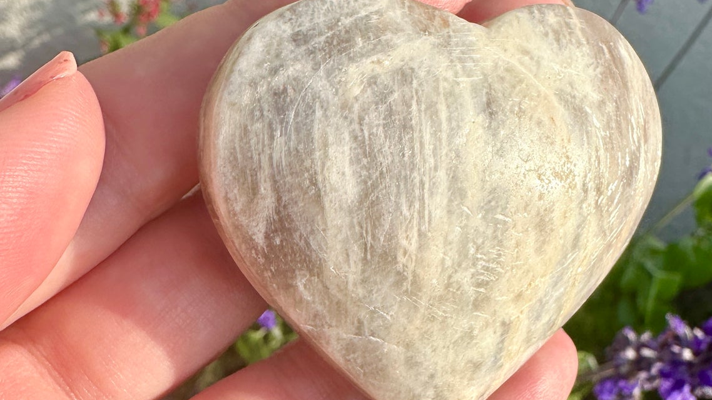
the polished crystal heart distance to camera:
14 cm
